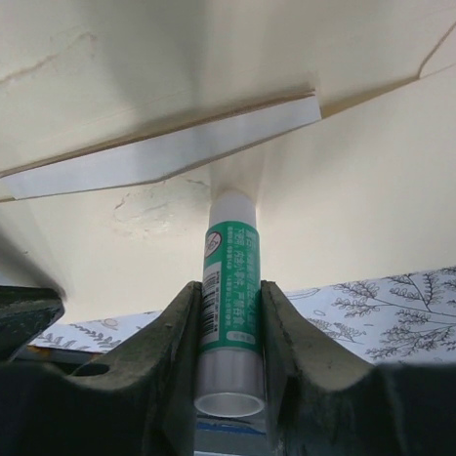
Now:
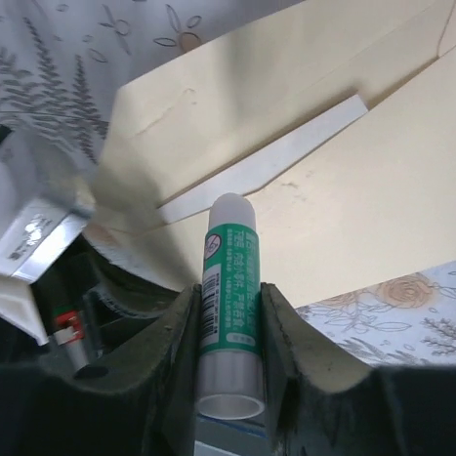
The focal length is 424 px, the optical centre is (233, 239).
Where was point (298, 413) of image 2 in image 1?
on the gripper
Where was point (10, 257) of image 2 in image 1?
out of view
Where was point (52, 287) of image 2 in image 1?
moved
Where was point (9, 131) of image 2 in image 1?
moved
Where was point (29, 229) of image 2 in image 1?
out of view
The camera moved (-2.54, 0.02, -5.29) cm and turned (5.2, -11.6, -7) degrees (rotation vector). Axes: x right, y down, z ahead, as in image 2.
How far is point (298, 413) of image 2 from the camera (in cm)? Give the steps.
Match in image 1: it moves with the camera, so can't triangulate
Estimated depth ≈ 6.3 cm
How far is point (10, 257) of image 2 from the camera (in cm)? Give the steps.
Match in image 1: out of view, so can't triangulate
Estimated depth ≈ 14.1 cm
